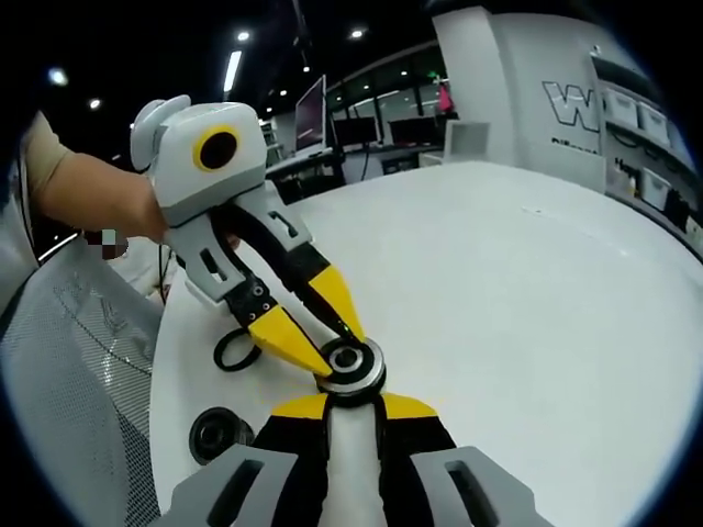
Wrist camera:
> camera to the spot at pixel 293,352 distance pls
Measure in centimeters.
11.2 cm
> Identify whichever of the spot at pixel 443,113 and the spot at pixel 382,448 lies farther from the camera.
the spot at pixel 443,113
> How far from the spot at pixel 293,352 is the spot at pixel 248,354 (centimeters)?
7.1 cm
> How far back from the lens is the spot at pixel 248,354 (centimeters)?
15.9 cm
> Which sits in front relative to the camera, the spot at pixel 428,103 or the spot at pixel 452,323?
the spot at pixel 452,323
